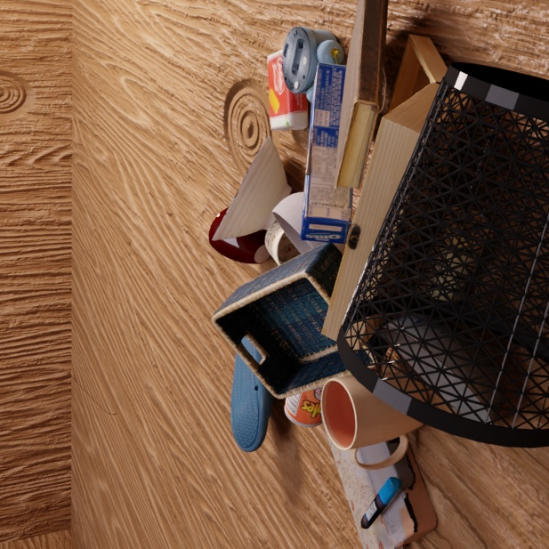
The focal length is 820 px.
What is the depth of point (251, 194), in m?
1.184
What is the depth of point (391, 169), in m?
0.803
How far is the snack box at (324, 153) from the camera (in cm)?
97.0
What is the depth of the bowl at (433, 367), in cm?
81.7
